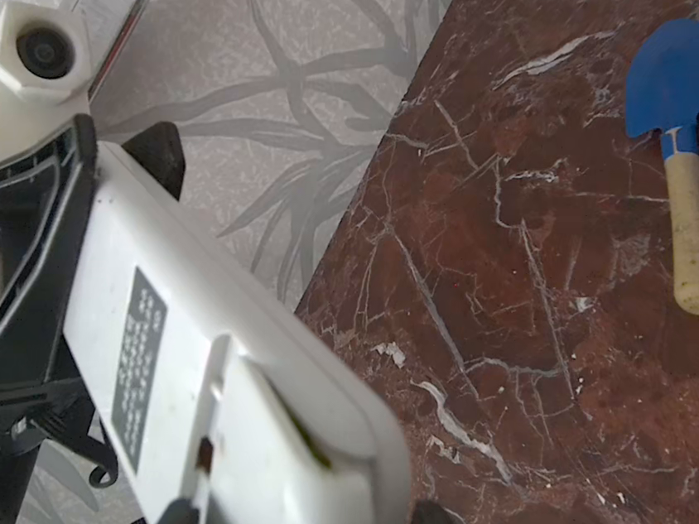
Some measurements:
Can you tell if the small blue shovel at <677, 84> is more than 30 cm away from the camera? yes
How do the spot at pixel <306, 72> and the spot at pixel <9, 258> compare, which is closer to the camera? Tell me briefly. The spot at pixel <9, 258> is closest.
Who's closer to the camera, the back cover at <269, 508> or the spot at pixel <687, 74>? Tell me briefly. the back cover at <269, 508>
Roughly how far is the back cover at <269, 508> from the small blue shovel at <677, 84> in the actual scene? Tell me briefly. About 39.7 cm apart.
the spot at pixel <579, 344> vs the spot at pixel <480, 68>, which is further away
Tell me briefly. I think the spot at pixel <480, 68>.
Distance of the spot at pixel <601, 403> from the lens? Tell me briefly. The spot at pixel <601, 403> sits about 35.2 cm away.
